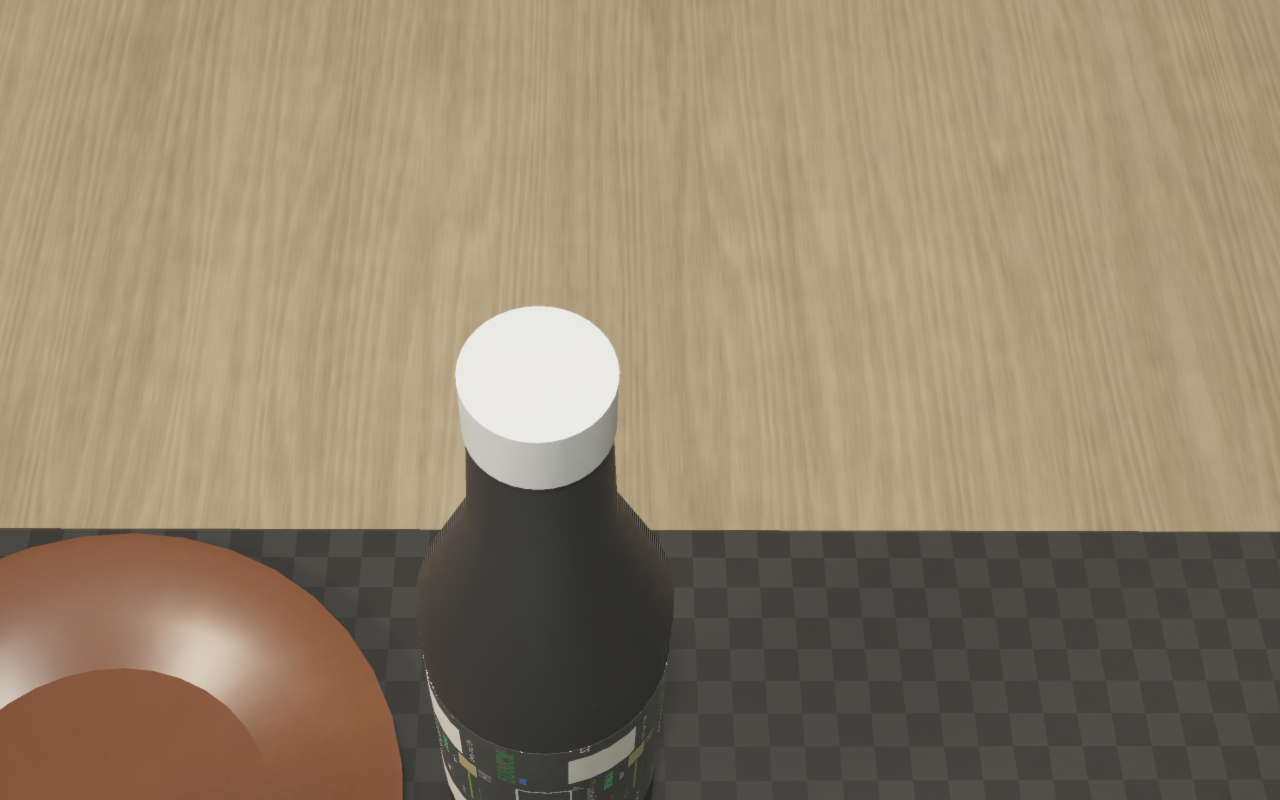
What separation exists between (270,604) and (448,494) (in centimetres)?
105.4

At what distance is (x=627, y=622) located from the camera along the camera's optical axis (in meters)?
0.356

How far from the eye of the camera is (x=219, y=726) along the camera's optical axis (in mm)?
498

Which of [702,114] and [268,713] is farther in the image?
[702,114]

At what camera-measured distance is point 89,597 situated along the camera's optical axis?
1.673 ft

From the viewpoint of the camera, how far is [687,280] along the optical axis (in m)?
1.705

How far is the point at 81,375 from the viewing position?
161.6cm

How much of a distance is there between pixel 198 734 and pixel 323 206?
129.8 centimetres

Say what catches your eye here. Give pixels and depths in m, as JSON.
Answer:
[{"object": "bottle", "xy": [544, 579], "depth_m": 0.336}]

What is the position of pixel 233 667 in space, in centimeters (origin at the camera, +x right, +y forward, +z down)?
(-12.5, 50.4, 8.2)

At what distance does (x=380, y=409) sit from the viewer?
63.26 inches

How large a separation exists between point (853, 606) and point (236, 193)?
134.5 cm

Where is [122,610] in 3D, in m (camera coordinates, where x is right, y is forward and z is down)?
(-0.161, 0.510, 0.066)

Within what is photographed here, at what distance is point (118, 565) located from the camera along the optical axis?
51.3 cm

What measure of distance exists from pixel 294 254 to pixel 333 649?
1.257 meters

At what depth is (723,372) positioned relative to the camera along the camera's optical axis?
5.394 feet

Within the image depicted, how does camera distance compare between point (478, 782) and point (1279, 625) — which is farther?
point (1279, 625)

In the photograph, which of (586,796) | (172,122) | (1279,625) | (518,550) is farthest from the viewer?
(172,122)
